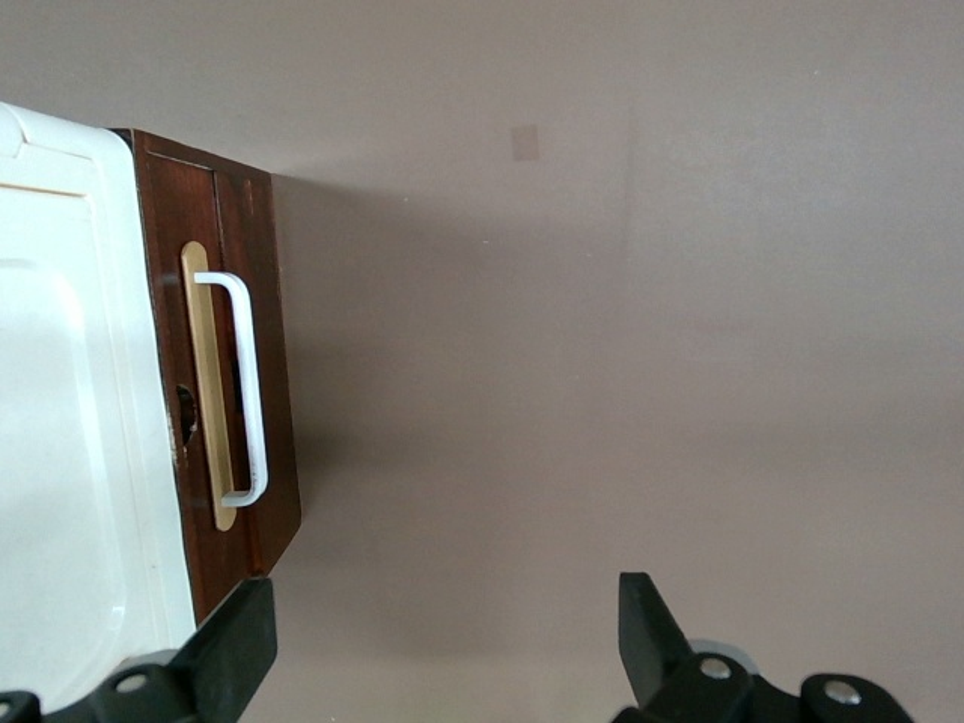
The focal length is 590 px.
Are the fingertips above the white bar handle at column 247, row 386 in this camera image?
No
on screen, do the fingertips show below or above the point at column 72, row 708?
Above
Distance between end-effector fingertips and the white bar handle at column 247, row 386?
Approx. 29.4 cm
